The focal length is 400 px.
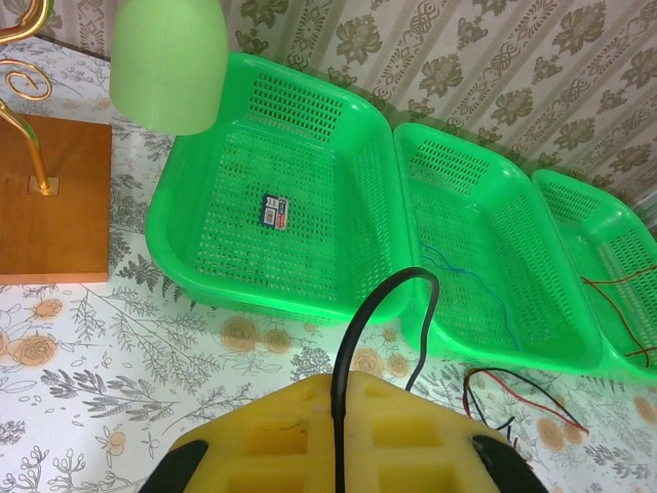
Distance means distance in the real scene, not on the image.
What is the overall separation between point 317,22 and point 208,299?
1.340 ft

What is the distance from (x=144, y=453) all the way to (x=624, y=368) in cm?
53.9

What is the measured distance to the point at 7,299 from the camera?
1.150 ft

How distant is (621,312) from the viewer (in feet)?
2.303

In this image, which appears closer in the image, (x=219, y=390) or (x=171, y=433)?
(x=171, y=433)

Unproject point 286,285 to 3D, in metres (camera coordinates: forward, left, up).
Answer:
(0.470, 0.053, -0.044)

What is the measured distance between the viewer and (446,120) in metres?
0.677

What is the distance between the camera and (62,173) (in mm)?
422

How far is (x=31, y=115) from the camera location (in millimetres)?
448

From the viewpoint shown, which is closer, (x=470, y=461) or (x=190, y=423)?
(x=470, y=461)

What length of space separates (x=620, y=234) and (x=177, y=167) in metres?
0.794

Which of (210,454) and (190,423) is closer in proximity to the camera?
(210,454)

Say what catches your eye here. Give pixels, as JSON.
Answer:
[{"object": "black cable", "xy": [354, 333]}]

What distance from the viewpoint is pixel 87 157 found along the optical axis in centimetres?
44.6

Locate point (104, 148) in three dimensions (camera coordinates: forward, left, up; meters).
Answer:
(0.462, 0.265, 0.115)

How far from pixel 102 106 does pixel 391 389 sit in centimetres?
58.1

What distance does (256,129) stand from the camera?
0.600 meters

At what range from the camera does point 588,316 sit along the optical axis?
0.506 m
